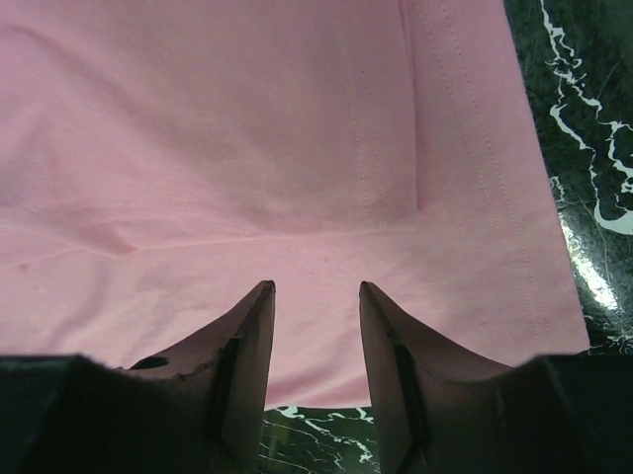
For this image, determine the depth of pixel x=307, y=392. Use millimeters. 277 mm
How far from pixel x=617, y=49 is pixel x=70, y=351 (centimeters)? 34.9 cm
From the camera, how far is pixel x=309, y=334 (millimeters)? 229 mm
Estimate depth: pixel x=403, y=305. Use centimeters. 20.3 cm
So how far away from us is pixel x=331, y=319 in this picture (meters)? 0.217 m
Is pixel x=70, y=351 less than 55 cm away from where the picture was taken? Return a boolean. true
